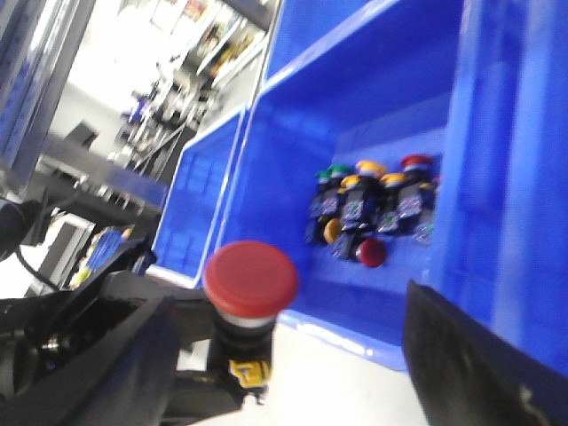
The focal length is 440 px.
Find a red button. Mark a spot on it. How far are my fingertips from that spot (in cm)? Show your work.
Where the fingertips would meet: at (292, 322), depth: about 11.7 cm
Red button: at (249, 277), depth: about 17.1 cm
Ahead = object depth - fingertip depth = 17.1 - 11.7 = 5.4 cm
Right of the fingertips: about -1.5 cm
Down from the fingertips: about -0.3 cm
Distance = sqrt(ahead^2 + right^2 + down^2) = sqrt(5.4^2 + (-1.5)^2 + (-0.3)^2) = 5.6 cm
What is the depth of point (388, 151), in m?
0.62
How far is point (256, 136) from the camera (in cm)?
67.5
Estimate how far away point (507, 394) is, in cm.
6.8
